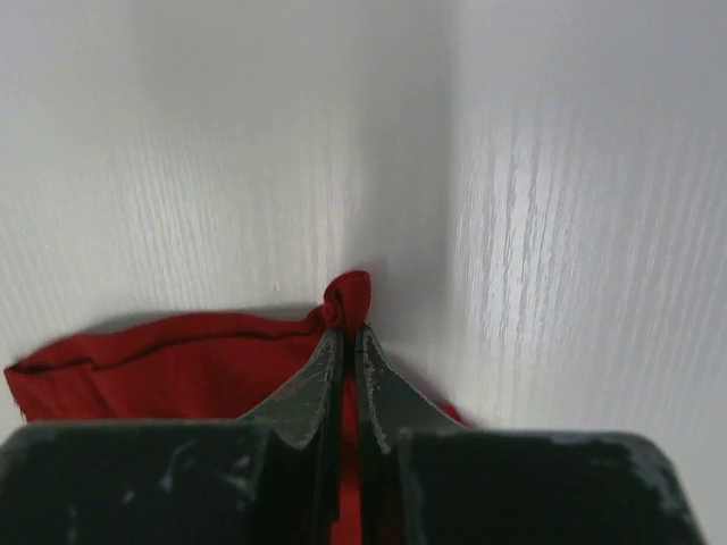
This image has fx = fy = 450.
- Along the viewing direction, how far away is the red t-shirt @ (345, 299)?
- 5.6 in
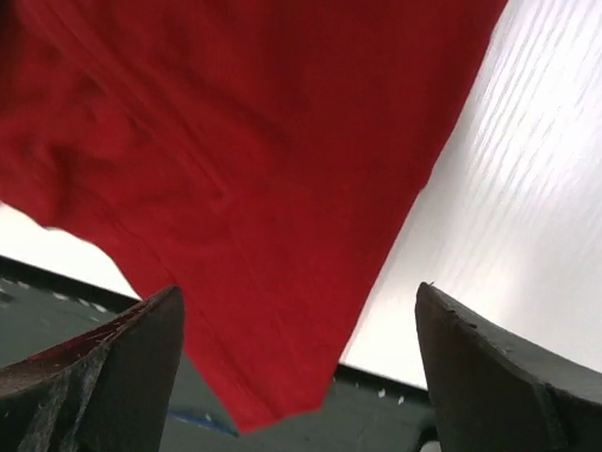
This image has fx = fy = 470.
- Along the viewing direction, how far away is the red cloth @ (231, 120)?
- 7.5 in
